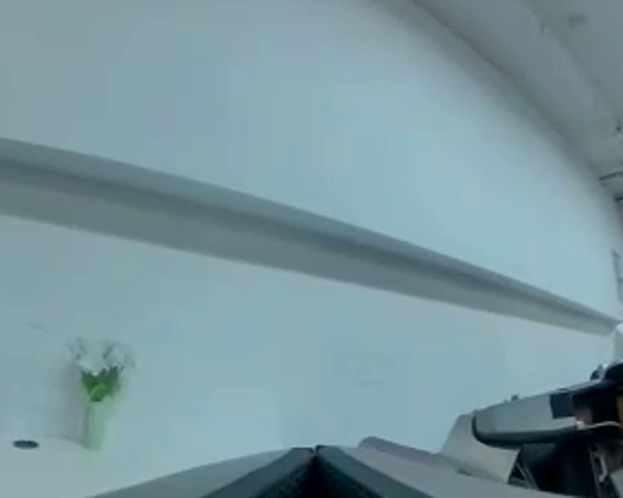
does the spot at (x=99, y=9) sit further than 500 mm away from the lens Yes
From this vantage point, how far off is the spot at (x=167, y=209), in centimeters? 102.8 cm
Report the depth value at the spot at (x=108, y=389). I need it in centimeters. 73.1 cm
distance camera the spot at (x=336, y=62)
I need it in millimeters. 1340 mm
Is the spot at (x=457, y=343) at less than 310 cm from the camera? Yes
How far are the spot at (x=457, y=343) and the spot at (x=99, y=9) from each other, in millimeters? 2018 mm
